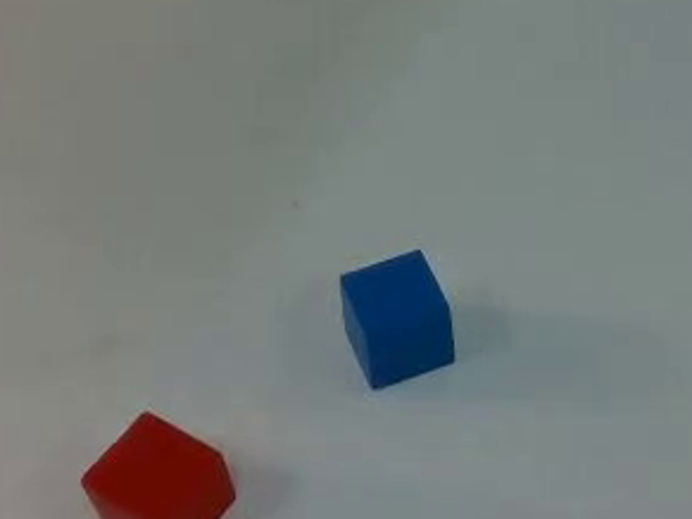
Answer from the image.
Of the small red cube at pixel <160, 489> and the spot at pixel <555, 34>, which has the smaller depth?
The small red cube at pixel <160, 489>

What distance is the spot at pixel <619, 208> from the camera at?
515 mm

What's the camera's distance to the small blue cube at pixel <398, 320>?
455 mm

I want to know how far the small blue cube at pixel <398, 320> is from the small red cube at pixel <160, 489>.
89 mm

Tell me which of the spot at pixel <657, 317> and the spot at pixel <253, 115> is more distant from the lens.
The spot at pixel <253, 115>

